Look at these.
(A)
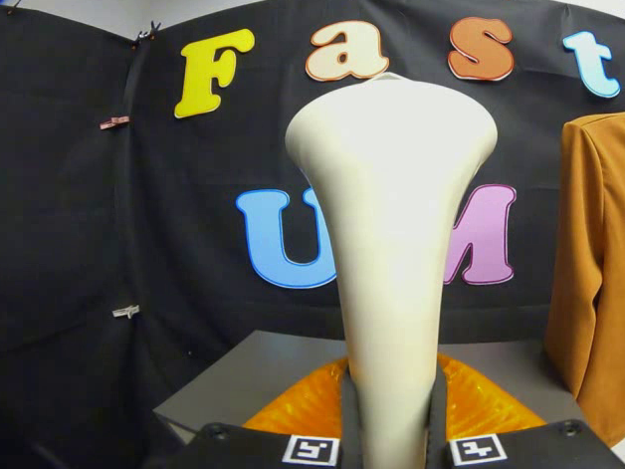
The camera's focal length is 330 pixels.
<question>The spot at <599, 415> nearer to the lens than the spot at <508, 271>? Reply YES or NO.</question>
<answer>YES</answer>
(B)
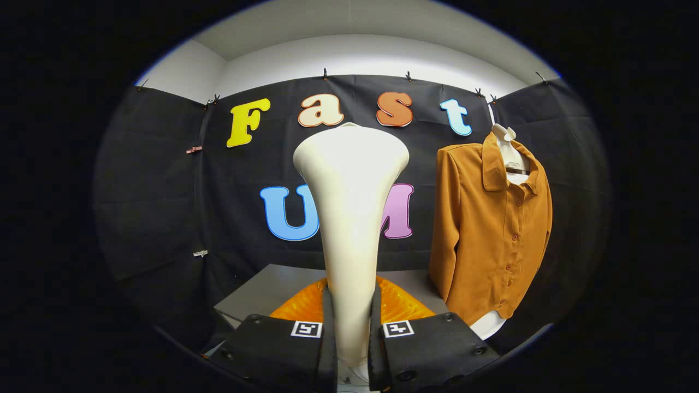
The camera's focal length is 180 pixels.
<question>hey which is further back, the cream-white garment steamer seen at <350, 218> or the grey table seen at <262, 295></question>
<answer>The grey table</answer>
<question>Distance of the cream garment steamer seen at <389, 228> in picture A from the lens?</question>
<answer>10.4 cm</answer>
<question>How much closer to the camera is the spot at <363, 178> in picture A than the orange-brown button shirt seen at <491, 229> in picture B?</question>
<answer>21.3 cm</answer>
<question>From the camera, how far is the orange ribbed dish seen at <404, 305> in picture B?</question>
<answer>8.8 cm</answer>
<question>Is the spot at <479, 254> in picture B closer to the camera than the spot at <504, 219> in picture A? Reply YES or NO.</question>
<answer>YES</answer>
